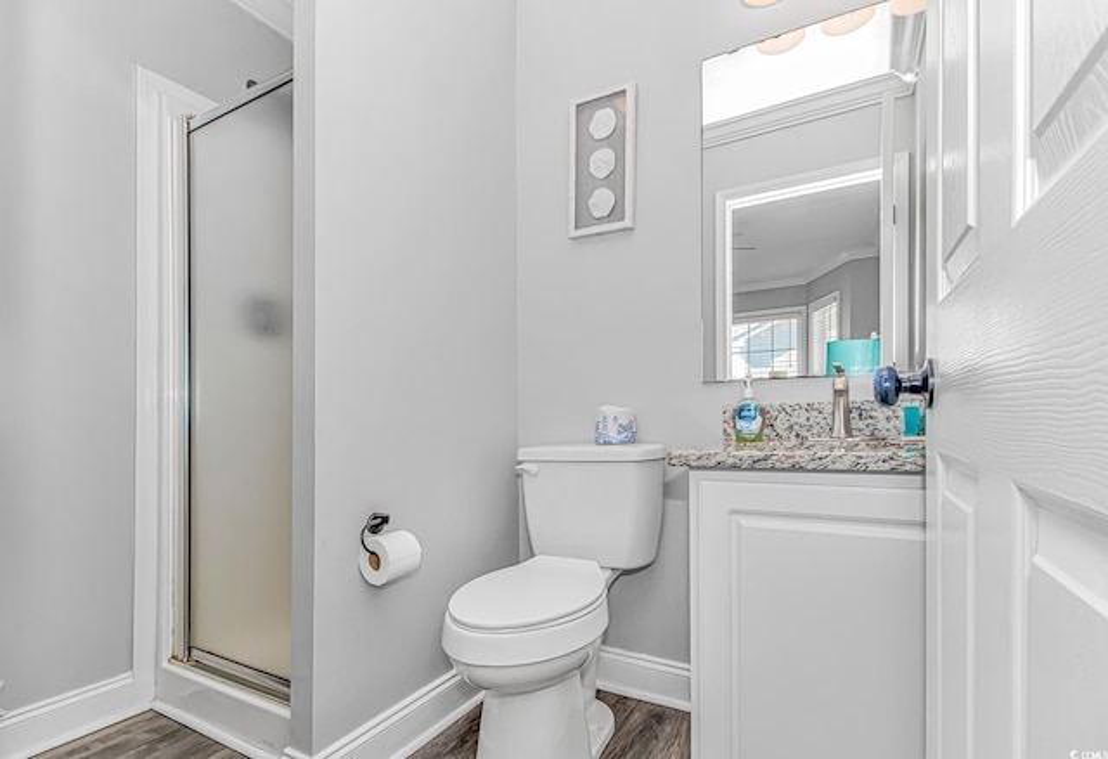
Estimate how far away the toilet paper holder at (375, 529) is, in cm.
154.0
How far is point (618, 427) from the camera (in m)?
1.912
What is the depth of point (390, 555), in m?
1.494
